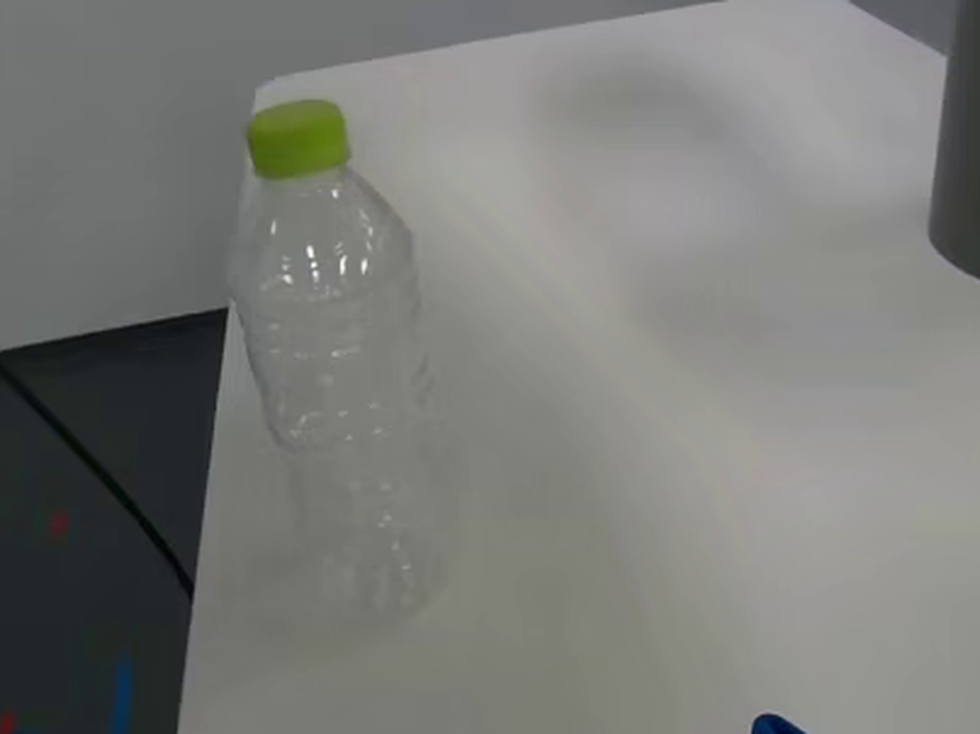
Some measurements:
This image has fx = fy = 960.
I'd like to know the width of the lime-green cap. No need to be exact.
3 cm
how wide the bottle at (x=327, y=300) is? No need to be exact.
6 cm
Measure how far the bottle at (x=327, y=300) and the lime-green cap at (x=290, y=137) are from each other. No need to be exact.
5 cm
